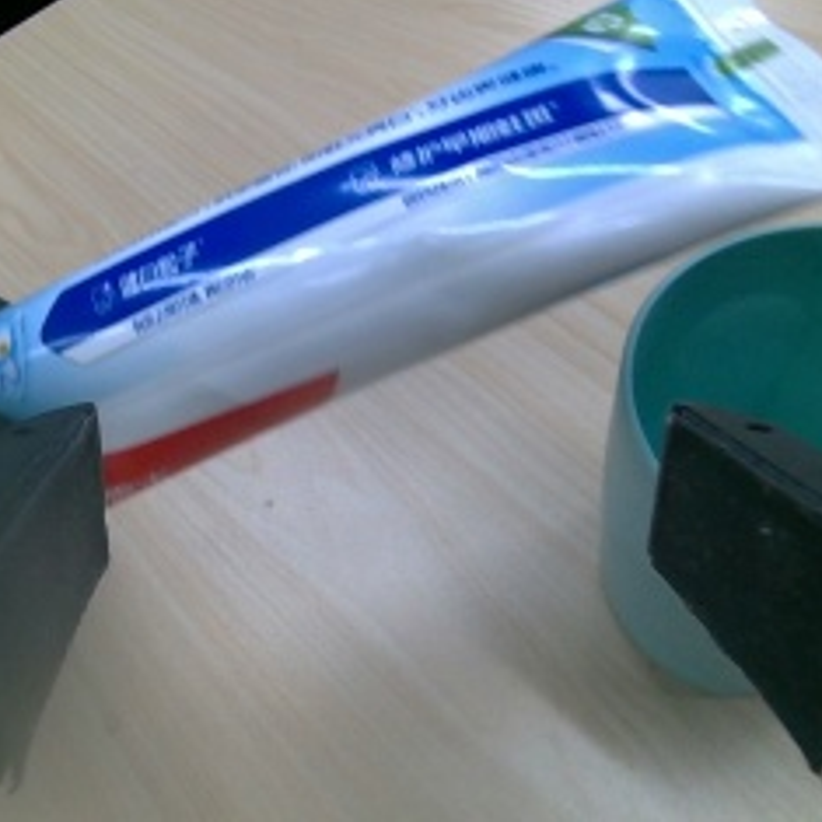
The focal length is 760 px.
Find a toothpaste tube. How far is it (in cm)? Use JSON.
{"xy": [662, 124], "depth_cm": 12.1}
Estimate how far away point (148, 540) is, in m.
0.27
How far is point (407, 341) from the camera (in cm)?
12.9
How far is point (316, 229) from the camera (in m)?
0.13
